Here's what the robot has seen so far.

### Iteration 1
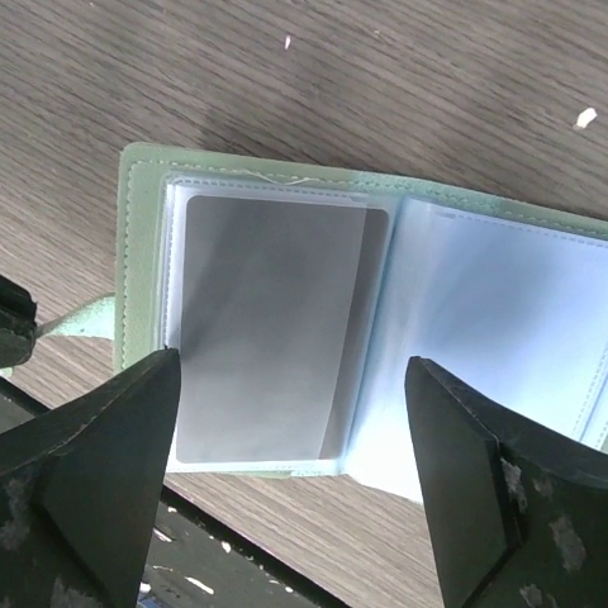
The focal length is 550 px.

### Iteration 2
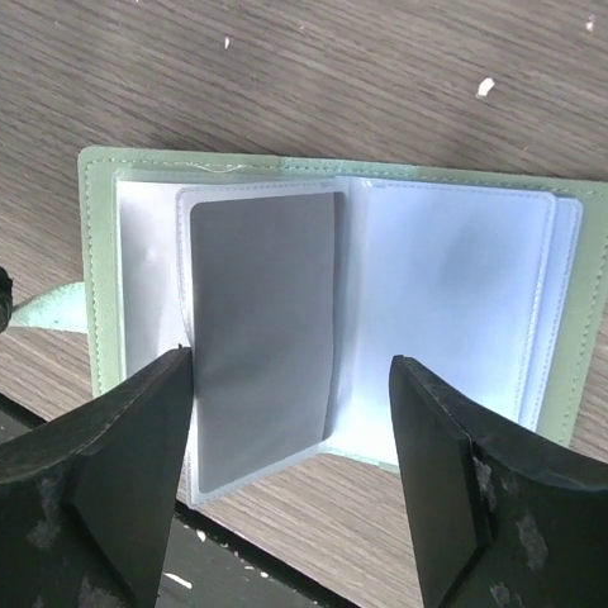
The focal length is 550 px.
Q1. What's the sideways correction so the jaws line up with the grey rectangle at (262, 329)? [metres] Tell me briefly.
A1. For the grey rectangle at (262, 329): 0.007 metres left.

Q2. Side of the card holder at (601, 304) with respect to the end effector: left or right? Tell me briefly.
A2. Hmm, right.

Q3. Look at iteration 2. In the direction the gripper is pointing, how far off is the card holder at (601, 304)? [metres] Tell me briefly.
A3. About 0.022 metres along the axis.

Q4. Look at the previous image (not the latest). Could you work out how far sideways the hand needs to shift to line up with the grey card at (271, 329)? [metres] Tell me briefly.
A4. Something like 0.004 metres left.

